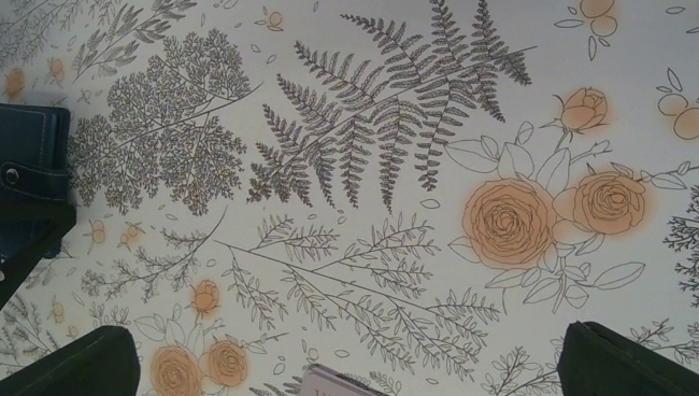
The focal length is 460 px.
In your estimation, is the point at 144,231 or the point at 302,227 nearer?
the point at 302,227

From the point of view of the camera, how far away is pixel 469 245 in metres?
0.21

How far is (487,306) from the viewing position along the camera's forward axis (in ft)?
0.69

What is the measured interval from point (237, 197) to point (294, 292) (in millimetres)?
62

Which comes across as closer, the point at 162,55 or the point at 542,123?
the point at 542,123

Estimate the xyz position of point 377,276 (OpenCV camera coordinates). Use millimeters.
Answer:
(14, 38, 231)

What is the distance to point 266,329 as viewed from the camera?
25.5 centimetres

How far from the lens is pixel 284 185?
248 millimetres

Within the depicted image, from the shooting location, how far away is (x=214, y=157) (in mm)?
265

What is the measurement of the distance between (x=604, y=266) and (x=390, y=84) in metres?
0.12

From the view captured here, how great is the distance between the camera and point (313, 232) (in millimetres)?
243

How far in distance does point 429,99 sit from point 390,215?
5.9cm

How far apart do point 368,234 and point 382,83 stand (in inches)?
2.95

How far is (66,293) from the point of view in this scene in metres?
0.31

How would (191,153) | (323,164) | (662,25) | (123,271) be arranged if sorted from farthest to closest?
(123,271), (191,153), (323,164), (662,25)

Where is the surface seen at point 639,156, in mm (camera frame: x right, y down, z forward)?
(118, -17, 188)

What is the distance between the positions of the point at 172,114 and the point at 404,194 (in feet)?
0.49

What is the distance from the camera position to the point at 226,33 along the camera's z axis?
10.20 inches

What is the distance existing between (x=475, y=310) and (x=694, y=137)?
0.11 metres

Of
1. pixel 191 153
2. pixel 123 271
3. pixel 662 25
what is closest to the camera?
pixel 662 25

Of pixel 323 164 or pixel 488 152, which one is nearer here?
pixel 488 152

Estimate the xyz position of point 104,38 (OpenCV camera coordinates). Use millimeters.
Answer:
(-160, -104, 294)

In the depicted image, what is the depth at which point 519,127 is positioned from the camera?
0.669 ft
